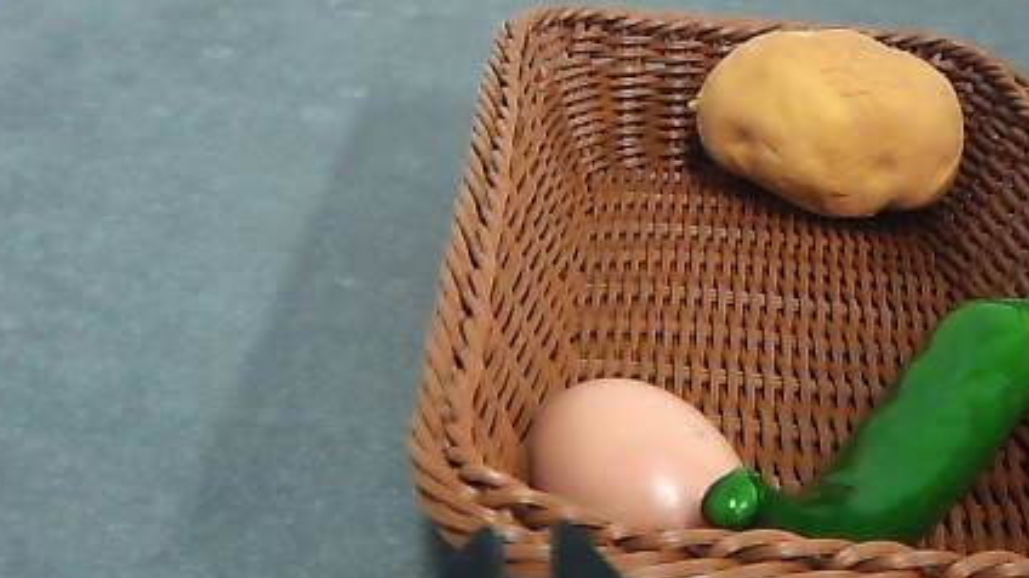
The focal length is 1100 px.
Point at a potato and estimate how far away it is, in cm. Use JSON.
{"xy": [831, 120], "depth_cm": 37.2}
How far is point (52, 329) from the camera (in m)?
0.34
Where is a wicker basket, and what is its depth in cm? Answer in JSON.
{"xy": [561, 183], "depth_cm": 39.0}
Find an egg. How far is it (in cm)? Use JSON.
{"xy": [629, 452], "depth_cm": 24.4}
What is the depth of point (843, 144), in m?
0.38
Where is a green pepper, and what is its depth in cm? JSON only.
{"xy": [918, 426], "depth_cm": 27.3}
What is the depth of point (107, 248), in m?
0.38
